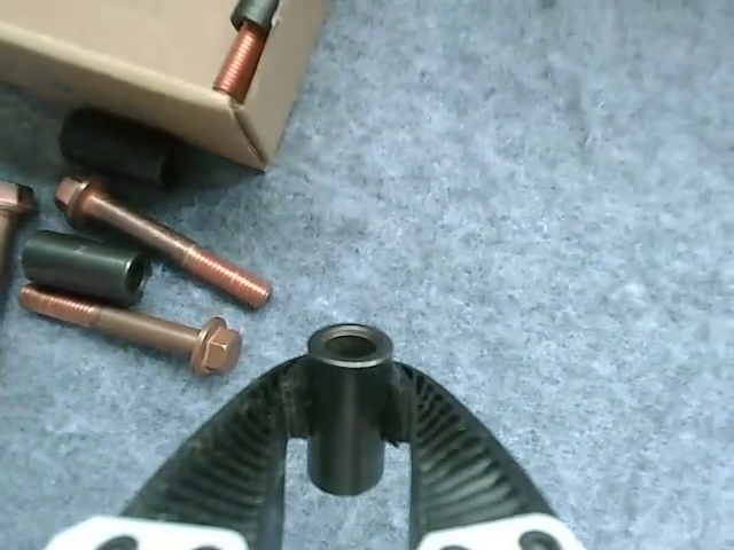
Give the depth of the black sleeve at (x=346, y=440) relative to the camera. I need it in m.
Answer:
0.115
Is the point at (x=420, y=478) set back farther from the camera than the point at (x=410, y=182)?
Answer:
no
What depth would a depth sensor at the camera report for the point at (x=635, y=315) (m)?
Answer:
0.180
